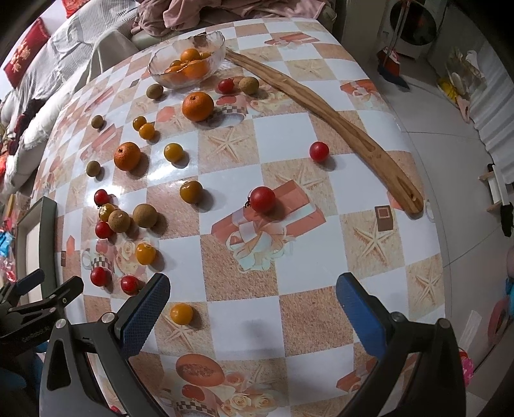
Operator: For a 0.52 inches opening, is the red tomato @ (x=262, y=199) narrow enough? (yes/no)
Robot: no
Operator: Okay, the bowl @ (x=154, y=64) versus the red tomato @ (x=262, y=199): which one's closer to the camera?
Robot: the red tomato
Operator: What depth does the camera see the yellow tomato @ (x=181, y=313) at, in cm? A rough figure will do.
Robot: 15 centimeters
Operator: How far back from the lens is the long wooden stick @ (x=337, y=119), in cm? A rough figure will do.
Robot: 18 centimeters
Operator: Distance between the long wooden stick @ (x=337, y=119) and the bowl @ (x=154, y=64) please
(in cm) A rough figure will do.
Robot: 29 centimeters
